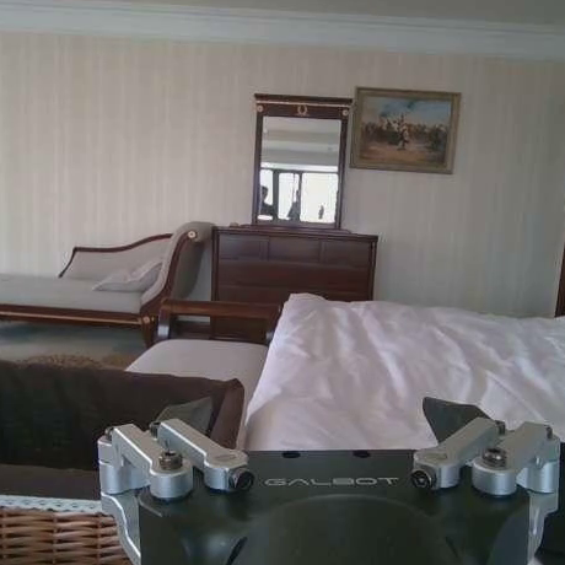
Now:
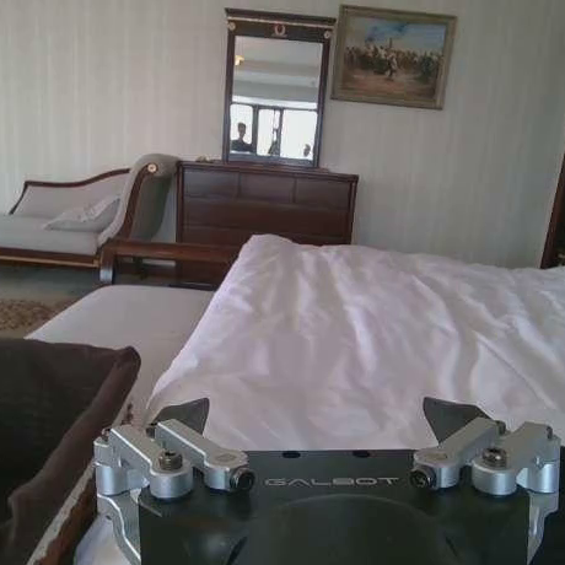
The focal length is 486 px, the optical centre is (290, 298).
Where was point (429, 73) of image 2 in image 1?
[438, 142]
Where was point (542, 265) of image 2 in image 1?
[556, 314]
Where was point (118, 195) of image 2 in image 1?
[161, 259]
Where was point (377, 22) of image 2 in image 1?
[389, 100]
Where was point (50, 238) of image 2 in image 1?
[99, 299]
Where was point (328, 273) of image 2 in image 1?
[360, 325]
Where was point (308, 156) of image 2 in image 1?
[328, 217]
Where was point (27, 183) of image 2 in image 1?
[76, 249]
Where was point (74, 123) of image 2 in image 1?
[119, 195]
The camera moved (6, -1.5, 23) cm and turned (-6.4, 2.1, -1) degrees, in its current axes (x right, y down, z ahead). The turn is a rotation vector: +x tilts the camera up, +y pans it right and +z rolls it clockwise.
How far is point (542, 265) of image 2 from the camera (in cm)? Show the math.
Match in image 1: (556, 314)
Lens distortion: small
Without the rotation = (556, 314) rotated by (6.4, -2.1, 1) degrees = (534, 264)
Disparity in x = 534 − 542 = -8 px, too small to triangulate
Depth by eye ≈ 356.2 cm
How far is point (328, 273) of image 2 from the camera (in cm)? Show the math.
Match in image 1: (360, 325)
Lens distortion: small
Without the rotation = (360, 325) rotated by (6.4, -2.1, 1) degrees = (342, 272)
Disparity in x = 342 − 328 = 14 px
Pixels from centre = 342 − 290 = 52 px
Depth = (focal length × move right − pixels from centre × move ahead) / disparity = (486 × 6 − 52 × 23) / 14 = (2916 − 1196) / 14 = 1720 / 14 = 122.9 cm
